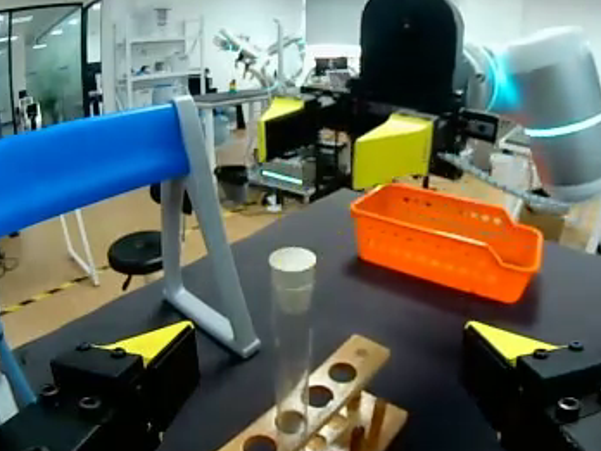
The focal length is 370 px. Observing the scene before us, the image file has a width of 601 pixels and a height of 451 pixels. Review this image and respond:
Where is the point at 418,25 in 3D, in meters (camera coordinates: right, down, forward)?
(0.073, -0.125, 0.196)

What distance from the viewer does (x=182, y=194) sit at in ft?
1.30

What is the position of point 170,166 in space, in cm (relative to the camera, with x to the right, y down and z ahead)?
(-11.9, -5.1, 31.7)

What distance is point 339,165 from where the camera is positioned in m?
2.94

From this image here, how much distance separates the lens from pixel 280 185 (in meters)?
2.87

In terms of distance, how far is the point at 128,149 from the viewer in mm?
285

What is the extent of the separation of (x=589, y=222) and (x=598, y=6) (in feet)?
10.81

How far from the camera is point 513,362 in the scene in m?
0.07

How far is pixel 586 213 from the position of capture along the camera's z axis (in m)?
2.42

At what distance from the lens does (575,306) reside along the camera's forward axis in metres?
0.43

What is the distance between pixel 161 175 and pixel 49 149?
0.351 ft

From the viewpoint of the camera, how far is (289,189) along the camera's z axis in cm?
281.1

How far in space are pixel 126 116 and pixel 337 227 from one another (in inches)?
18.72

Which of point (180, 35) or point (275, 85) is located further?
point (180, 35)

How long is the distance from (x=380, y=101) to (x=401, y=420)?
27.3cm

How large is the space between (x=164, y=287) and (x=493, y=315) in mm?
445

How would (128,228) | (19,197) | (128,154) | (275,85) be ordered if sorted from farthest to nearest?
1. (275,85)
2. (128,228)
3. (128,154)
4. (19,197)

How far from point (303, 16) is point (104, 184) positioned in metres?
6.62

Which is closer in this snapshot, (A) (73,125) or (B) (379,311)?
(A) (73,125)

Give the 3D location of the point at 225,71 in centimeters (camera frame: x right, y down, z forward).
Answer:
(-116.9, -230.1, 513.0)

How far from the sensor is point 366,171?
16.2 cm

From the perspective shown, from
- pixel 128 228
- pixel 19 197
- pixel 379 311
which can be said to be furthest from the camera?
pixel 128 228

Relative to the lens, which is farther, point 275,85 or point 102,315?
point 275,85
